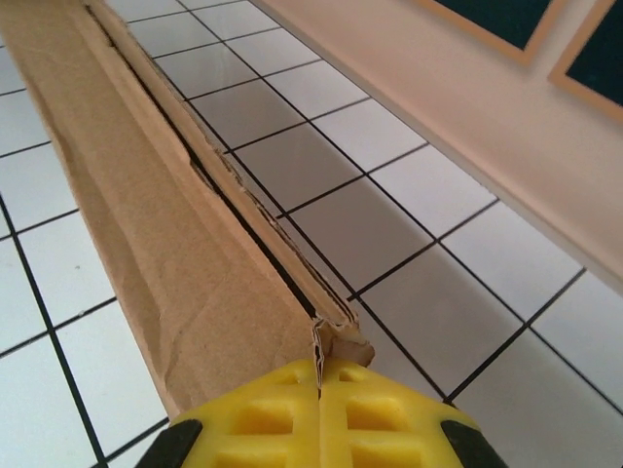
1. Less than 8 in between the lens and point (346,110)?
no
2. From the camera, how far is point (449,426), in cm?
Depth: 6.1 cm.
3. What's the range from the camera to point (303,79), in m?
Close to 0.487 m.
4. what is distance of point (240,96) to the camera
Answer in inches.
The camera is 17.8 in from point (240,96).
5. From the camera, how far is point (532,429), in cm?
Depth: 26.2 cm.
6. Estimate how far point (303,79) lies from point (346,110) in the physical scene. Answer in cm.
They're about 7.8 cm apart.
